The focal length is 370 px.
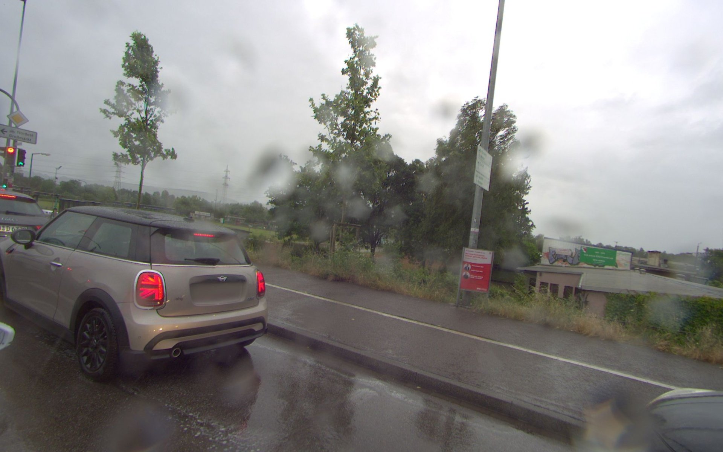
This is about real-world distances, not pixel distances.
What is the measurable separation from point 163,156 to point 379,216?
85.1ft

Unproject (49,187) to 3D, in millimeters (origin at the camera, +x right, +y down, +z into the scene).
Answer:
(-16264, -2453, 19245)

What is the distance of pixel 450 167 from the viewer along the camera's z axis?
1253 inches

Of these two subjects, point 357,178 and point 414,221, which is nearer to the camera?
point 357,178

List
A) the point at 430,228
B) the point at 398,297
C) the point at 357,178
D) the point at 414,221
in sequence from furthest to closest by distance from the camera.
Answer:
the point at 414,221, the point at 430,228, the point at 357,178, the point at 398,297

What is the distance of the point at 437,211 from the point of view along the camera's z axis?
106ft

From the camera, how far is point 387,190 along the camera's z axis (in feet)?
141

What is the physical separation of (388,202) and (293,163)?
42.9ft

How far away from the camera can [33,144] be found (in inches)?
740

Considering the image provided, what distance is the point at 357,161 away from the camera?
38.9 ft

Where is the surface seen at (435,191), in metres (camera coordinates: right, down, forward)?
(6.17, -3.67, 31.86)

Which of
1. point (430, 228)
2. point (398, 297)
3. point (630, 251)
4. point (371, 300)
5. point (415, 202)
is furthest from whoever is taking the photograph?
point (630, 251)

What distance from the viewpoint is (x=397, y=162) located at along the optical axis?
40.6m

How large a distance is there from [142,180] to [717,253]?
9429 cm

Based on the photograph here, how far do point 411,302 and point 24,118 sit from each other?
2185 centimetres

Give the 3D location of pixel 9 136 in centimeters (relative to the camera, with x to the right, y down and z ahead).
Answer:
(-1711, -462, 1796)

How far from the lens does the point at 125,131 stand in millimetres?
17562

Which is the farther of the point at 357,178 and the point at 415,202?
the point at 415,202

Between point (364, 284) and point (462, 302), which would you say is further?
point (364, 284)

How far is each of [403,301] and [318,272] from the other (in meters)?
2.81

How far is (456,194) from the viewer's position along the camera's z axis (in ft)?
106

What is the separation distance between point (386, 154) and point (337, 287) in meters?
3.86

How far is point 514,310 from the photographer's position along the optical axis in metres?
7.59
